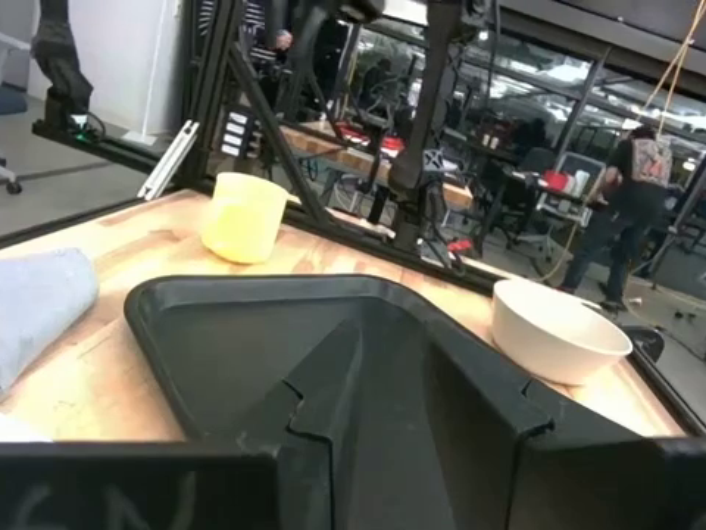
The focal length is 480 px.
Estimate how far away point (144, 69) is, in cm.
349.4
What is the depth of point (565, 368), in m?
0.526
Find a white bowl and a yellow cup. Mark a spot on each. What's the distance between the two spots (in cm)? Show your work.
White bowl: pixel (550, 346), depth ~ 51.5 cm
Yellow cup: pixel (249, 199), depth ~ 55.2 cm
Offset across the image ~ 36.9 cm
Depth offset = 55.2 - 51.5 = 3.7 cm
Distance = sqrt(offset across the image**2 + depth offset**2) = sqrt(36.9**2 + 3.7**2) = 37.1 cm
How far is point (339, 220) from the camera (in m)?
0.800
